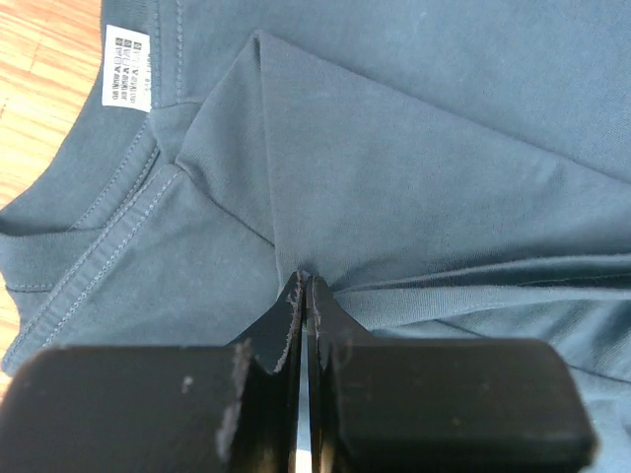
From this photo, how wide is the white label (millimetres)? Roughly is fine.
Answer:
15 millimetres
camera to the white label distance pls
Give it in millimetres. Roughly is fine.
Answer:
130 millimetres
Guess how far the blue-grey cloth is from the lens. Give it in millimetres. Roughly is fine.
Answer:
142 millimetres
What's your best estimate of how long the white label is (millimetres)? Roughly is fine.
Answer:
25 millimetres
